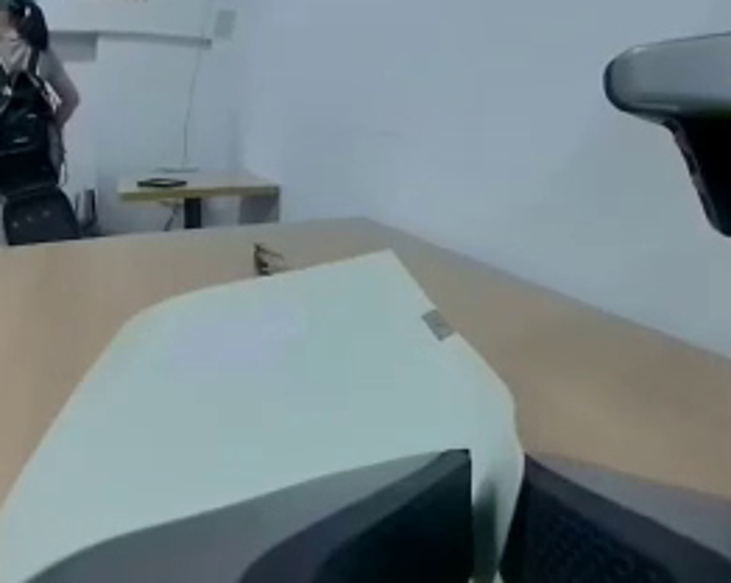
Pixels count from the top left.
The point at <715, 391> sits 35.1 cm from the camera.
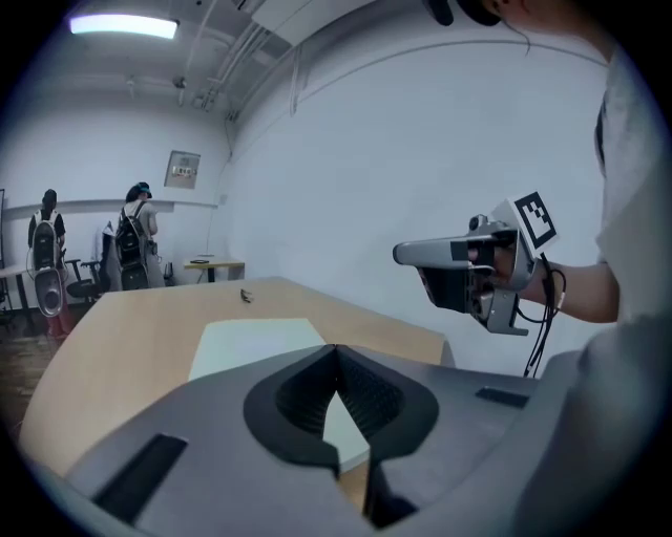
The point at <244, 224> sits 158.8 cm from the camera.
